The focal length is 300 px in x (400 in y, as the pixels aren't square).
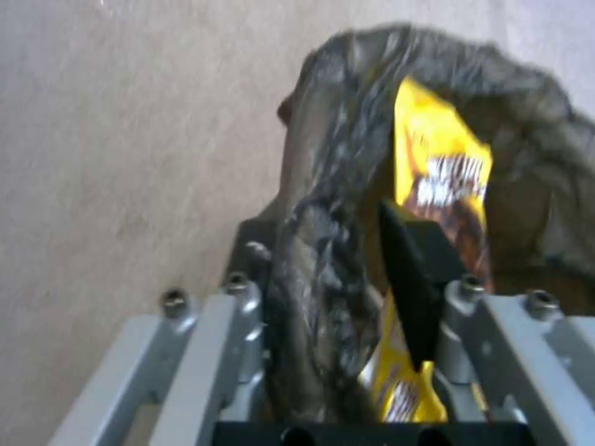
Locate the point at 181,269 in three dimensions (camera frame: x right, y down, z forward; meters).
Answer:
(-0.133, 0.037, 0.356)

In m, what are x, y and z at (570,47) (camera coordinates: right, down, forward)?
(0.694, -0.340, 0.763)

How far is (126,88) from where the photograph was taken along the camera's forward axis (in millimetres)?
379

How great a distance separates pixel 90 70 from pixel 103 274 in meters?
0.193

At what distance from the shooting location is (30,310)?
1.002 feet

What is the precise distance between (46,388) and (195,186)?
0.702 ft

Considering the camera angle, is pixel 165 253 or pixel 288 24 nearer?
pixel 165 253

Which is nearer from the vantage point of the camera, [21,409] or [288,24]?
[21,409]

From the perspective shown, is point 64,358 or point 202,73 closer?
point 64,358

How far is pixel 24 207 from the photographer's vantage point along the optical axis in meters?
0.318

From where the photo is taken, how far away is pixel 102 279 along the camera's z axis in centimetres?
32.7

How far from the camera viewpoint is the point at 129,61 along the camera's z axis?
392mm

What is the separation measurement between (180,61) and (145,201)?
0.159 meters

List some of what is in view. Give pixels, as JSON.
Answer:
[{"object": "yellow wrapper", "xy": [440, 161]}]

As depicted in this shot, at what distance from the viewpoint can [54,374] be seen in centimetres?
30.3

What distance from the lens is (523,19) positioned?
29.52 inches

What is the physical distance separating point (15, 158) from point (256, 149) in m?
0.264

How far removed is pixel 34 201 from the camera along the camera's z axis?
12.64 inches
